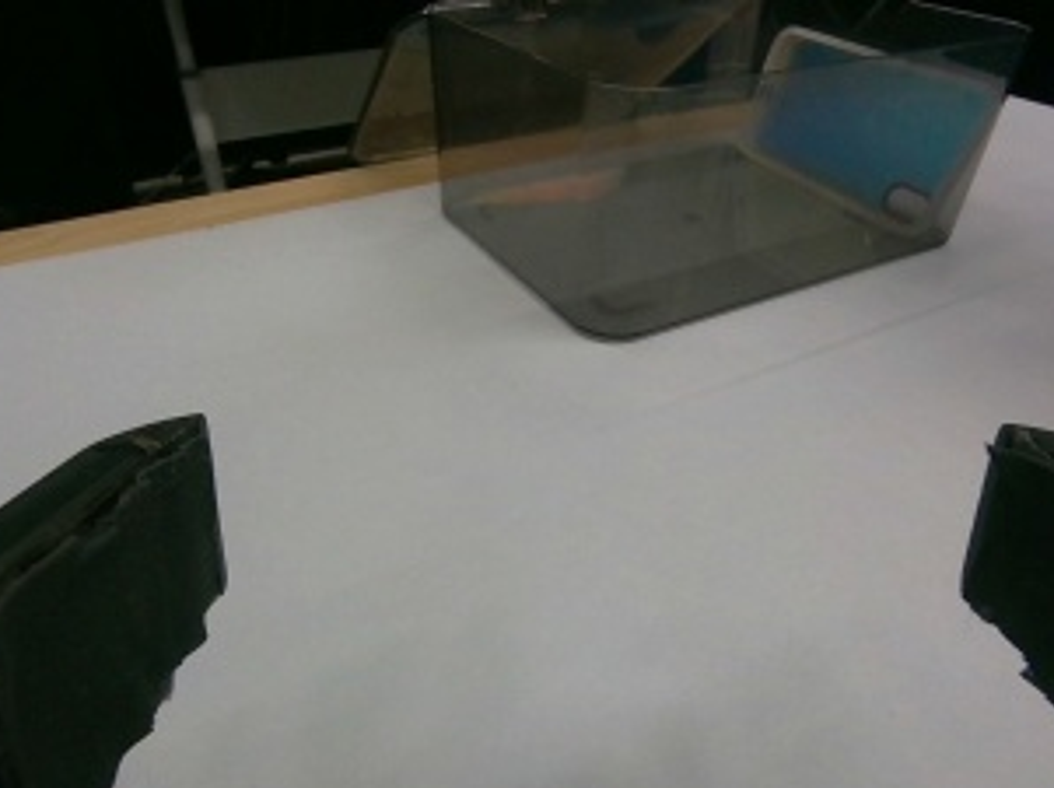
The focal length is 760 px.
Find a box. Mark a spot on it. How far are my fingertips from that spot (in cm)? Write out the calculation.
Where the fingertips would meet: pixel (591, 465), depth ~ 11.2 cm
Box: pixel (709, 152), depth ~ 27.0 cm
Ahead = object depth - fingertip depth = 27.0 - 11.2 = 15.8 cm
Right of the fingertips ~ 5.7 cm
Down from the fingertips ~ -10.2 cm
Distance = sqrt(ahead**2 + right**2 + down**2) = sqrt(15.8**2 + 5.7**2 + (-10.2)**2) = 19.7 cm
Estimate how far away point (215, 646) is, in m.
0.19
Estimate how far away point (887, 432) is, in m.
0.27
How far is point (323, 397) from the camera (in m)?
0.28
